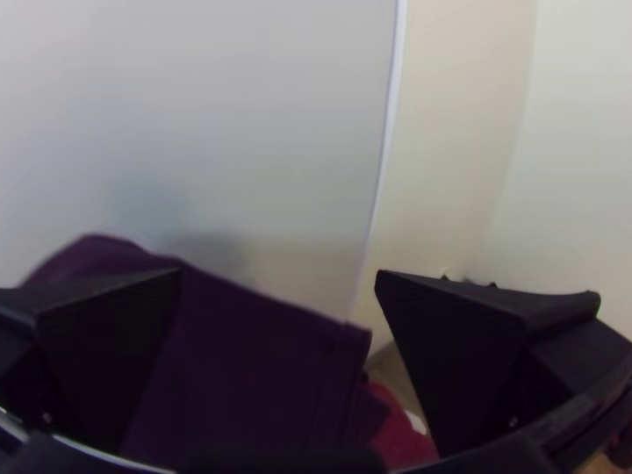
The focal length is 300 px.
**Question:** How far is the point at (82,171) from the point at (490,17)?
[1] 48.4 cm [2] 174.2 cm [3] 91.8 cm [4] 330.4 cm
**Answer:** [3] 91.8 cm

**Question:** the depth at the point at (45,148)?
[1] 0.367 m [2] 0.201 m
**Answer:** [2] 0.201 m

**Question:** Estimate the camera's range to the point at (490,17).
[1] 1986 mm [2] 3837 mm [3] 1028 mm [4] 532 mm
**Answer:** [4] 532 mm

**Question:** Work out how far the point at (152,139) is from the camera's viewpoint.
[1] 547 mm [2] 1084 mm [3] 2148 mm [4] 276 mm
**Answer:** [4] 276 mm

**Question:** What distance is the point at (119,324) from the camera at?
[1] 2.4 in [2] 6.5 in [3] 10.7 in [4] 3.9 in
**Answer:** [1] 2.4 in

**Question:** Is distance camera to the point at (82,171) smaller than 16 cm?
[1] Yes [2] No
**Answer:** [2] No

